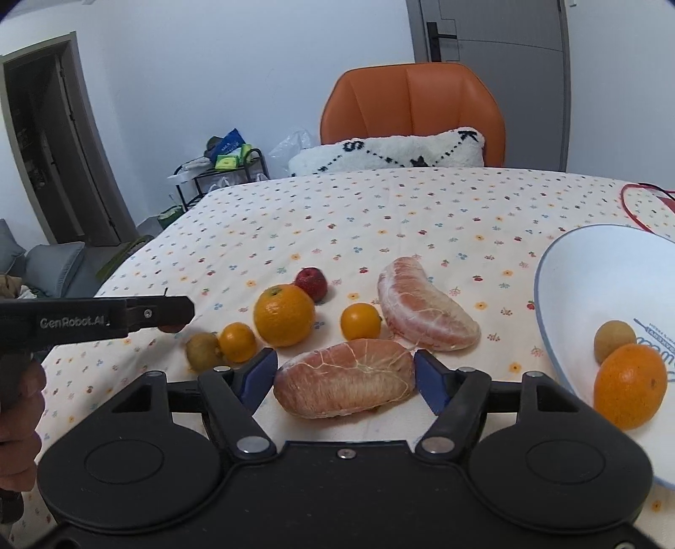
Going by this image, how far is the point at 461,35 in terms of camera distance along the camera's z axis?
3.941ft

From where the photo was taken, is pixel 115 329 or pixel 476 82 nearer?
pixel 115 329

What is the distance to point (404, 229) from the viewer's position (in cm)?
29.0

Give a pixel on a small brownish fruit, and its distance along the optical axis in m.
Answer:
(613, 340), 0.121 m

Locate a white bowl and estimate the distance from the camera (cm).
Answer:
(591, 279), 17.3 cm

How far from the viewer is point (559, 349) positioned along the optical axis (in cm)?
12.4

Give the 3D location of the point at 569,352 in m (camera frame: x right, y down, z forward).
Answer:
(0.123, 0.041, 0.139)

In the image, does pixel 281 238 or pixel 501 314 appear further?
pixel 281 238

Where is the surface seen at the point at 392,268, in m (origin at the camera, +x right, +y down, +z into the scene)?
(0.032, -0.007, 0.221)

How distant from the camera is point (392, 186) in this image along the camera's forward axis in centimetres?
37.8

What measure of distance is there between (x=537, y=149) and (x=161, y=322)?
196.8 cm

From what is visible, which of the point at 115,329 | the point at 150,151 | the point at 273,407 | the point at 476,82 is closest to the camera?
the point at 115,329

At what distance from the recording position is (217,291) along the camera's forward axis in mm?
257

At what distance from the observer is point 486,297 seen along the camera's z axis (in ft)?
0.666

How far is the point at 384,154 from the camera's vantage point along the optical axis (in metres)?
0.698

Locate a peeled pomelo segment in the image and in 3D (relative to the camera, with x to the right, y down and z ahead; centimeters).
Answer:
[343,383], at (-0.1, 4.3, 12.7)

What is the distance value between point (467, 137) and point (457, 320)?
0.664m

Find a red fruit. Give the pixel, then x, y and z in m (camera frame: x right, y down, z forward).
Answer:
[312,283], at (-0.024, 0.003, 0.221)

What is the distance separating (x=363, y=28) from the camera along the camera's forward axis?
1301 mm

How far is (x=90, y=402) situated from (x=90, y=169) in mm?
2883

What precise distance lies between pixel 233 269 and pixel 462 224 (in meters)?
0.219
